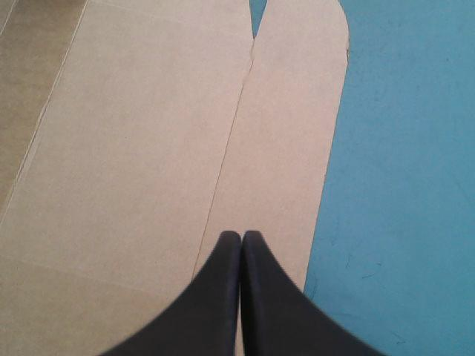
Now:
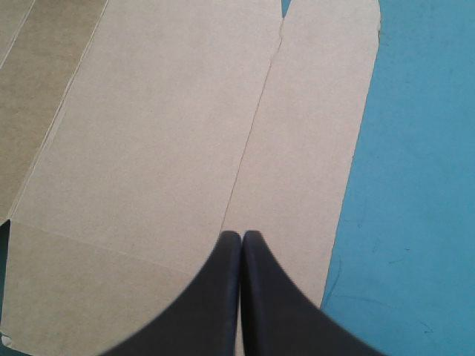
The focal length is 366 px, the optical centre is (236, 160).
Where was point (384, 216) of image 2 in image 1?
[356, 232]
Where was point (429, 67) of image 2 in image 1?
[395, 84]
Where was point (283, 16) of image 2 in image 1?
[254, 37]
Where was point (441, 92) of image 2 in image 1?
[407, 108]
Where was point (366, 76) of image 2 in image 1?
[335, 95]
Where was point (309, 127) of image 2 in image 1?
[282, 147]
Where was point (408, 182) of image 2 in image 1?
[378, 198]
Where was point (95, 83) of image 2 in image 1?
[69, 111]
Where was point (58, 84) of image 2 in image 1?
[31, 113]
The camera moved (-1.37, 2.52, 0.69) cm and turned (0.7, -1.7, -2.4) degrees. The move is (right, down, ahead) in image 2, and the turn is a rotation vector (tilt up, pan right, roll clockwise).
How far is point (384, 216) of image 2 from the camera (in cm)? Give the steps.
Match in image 1: (356, 232)
Lens distortion: small
With the camera's turn undone = (356, 232) rotated by (-0.7, 1.7, 2.4) degrees = (365, 243)
Parallax in y = 243 − 216 = 27 px
Pixels from centre = 243 − 160 = 83 px
Depth = (focal length × move down − pixels from centre × move ahead) / parallax = (366 × 2.52 − 83 × 0.69) / 27 = (922.32 − 57.27) / 27 = 865.05 / 27 = 32.0 cm
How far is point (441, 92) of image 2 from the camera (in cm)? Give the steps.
Match in image 1: (407, 108)
Lens distortion: small
With the camera's turn undone = (407, 108) rotated by (-0.7, 1.7, 2.4) degrees = (422, 119)
Parallax in y = 119 − 92 = 27 px
Pixels from centre = 119 − 160 = -41 px
Depth = (focal length × move down − pixels from centre × move ahead) / parallax = (366 × 2.52 − (-41) × 0.69) / 27 = (922.32 − (-28.29)) / 27 = 950.61 / 27 = 35.2 cm
